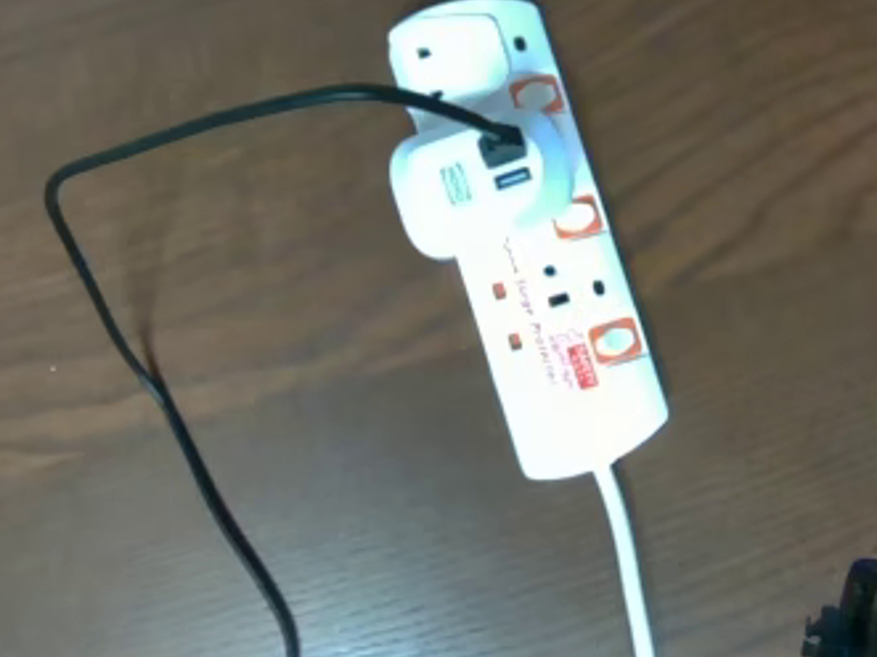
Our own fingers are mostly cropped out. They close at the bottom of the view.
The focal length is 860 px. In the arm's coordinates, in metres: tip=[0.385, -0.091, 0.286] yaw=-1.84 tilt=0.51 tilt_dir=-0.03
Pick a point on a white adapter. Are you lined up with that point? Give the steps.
White adapter: at (502, 207)
Going straight down, the gripper lands at: (461, 455)
Error right in the picture ≈ 0.017 m
Error up in the picture ≈ 0.100 m
Picture right, in the arm's axes = (cos(yaw), sin(yaw)) = (cos(-1.84), sin(-1.84)) = (-0.266, -0.964)
Picture up, in the arm's axes = (-sin(yaw), cos(yaw)) = (0.964, -0.266)
Move = error right × picture right + error up × picture up = 0.017 × (-0.266, -0.964) + 0.100 × (0.964, -0.266) = (0.092, -0.043) m
Target = tip + move = (0.385, -0.091) + (0.092, -0.043) = (0.477, -0.134) m
Length of the move = √(0.092² + (-0.043)²) = 0.102 m
Lined up (within 0.02 m)? 0.102 ≥ 0.02, so no
